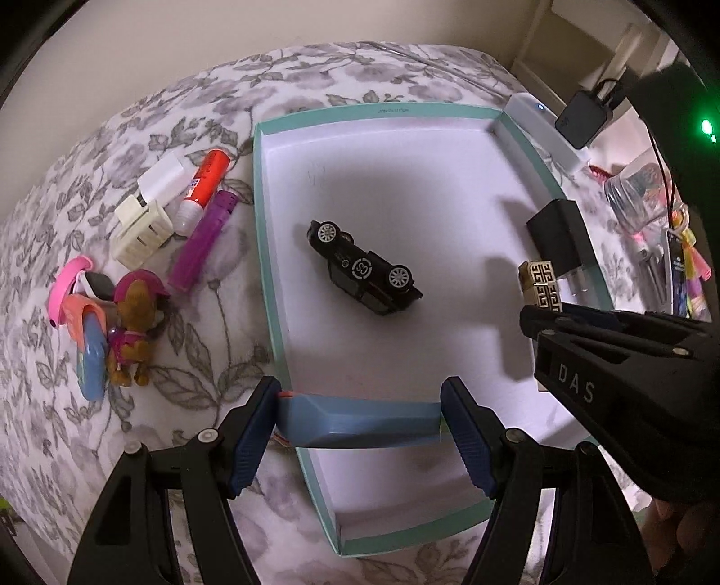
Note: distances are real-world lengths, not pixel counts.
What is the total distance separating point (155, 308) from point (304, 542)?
0.177m

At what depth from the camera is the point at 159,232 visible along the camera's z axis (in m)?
0.162

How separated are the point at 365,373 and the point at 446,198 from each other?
138mm

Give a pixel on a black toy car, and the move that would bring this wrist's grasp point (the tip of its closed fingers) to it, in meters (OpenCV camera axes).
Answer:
(365, 268), offset (0.003, -0.055, 0.007)

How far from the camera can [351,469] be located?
0.457 feet

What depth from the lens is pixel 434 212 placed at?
184 mm

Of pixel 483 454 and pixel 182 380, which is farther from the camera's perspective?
pixel 182 380

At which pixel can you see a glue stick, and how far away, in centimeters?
[203, 189], 16.9 centimeters

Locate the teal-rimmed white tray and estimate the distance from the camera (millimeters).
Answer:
(263,216), 156 millimeters

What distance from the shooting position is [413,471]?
14.0 centimetres

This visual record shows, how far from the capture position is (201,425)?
0.470ft

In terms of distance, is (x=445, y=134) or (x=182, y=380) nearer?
(x=182, y=380)

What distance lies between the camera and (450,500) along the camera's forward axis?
0.134m

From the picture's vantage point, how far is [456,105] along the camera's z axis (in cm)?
18.8

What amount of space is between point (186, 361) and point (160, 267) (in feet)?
0.254

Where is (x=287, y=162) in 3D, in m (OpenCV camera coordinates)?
(-0.057, -0.117, 0.192)

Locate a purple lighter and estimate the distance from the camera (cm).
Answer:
(203, 241), 16.6 cm

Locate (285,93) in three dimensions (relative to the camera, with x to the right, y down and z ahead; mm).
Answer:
(-78, -233, 224)

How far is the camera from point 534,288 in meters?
0.141

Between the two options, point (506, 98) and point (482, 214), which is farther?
point (506, 98)

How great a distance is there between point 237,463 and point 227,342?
0.108 meters
